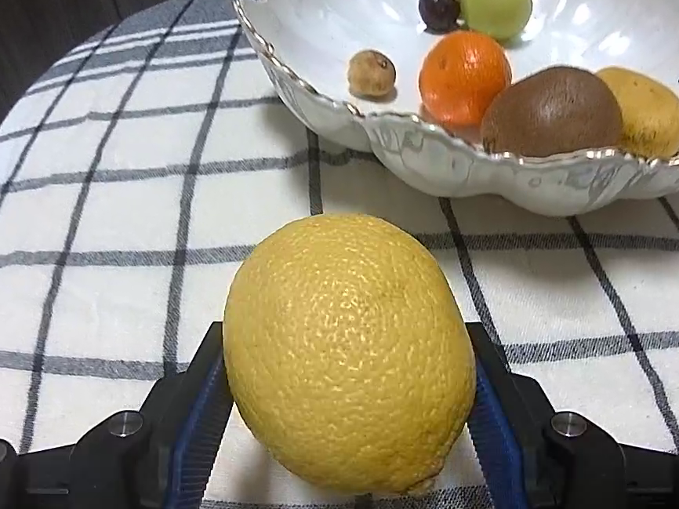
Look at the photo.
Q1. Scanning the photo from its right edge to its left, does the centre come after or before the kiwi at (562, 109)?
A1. After

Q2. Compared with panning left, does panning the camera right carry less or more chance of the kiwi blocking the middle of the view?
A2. More

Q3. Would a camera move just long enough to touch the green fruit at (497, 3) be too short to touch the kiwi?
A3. No

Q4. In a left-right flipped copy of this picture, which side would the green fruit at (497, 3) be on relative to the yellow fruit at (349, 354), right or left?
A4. Left

